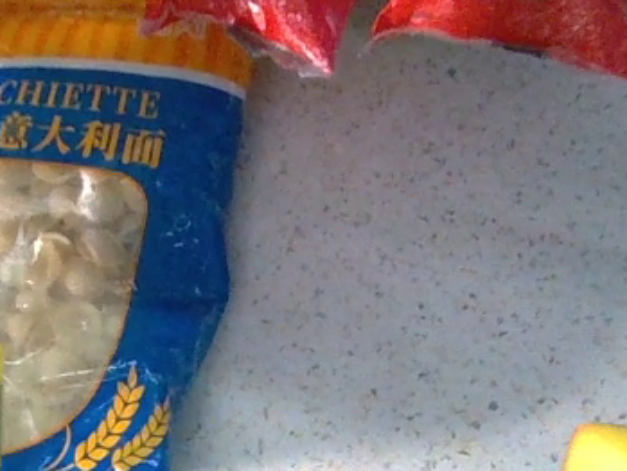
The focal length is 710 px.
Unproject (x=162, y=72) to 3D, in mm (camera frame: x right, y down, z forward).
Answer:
(-62, -67, 283)

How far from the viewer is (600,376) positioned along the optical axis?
0.288 m

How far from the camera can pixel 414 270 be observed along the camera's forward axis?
305 mm

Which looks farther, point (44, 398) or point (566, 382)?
point (566, 382)

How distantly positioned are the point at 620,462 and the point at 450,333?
21.4 centimetres

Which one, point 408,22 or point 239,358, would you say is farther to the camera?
point 239,358

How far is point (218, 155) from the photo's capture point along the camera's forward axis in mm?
292

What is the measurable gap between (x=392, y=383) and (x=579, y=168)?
4.69 inches

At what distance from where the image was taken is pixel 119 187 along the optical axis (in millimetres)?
275

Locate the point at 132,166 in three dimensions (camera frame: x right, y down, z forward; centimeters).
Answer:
(-7.3, -2.8, 27.4)

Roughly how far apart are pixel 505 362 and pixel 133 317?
150mm

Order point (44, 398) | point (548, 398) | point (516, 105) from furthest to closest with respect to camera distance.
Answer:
point (516, 105) > point (548, 398) > point (44, 398)

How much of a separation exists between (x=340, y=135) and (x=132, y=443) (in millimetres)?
159

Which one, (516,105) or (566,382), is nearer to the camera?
(566,382)

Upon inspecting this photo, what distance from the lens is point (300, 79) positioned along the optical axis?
12.99 inches

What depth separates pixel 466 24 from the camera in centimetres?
23.5

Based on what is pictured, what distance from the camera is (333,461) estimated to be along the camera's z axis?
0.963 ft

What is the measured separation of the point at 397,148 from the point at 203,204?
9.1 cm

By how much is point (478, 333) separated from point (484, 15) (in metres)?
0.129

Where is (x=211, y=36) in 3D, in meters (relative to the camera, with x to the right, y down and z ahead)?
(-0.043, -0.084, 0.290)

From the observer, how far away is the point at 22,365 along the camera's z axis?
10.72 inches

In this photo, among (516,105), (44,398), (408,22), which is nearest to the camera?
(408,22)

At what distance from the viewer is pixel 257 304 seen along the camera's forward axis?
31.0 centimetres
